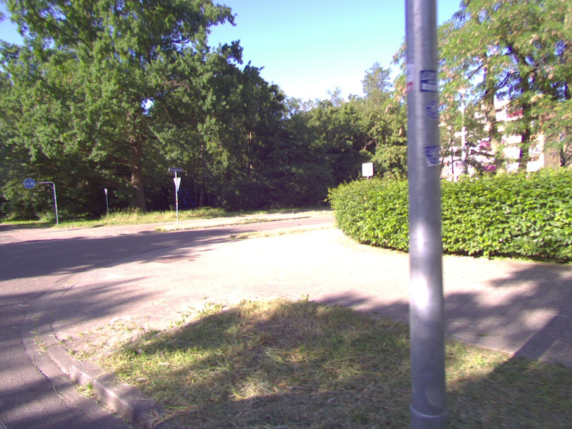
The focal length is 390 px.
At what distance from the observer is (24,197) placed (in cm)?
3831

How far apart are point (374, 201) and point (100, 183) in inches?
1178

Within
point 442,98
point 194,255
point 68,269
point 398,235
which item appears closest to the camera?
point 442,98

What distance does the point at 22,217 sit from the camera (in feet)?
126

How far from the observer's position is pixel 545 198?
621 centimetres

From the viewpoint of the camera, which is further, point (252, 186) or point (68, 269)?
point (252, 186)

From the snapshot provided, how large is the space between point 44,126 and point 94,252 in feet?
44.6

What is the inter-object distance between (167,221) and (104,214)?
487 inches

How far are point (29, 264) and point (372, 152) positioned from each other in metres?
44.1

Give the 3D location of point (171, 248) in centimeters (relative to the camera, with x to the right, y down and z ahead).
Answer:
(-383, 112, 1286)

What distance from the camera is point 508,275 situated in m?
5.76

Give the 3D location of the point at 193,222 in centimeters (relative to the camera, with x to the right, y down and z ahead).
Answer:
(-607, 50, 2522)

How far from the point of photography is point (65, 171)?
97.2 feet

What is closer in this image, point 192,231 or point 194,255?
point 194,255

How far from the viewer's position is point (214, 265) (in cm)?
848

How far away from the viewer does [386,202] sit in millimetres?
8310

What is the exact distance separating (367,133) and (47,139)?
118 feet

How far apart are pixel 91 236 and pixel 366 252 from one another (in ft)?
51.7

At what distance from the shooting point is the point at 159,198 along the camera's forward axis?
54.4 metres

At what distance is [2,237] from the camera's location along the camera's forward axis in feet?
67.8

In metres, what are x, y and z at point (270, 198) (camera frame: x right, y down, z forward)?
(-1.42, -1.47, 36.03)

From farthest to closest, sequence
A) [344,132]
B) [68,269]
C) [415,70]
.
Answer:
[344,132]
[68,269]
[415,70]

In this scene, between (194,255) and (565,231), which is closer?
(565,231)
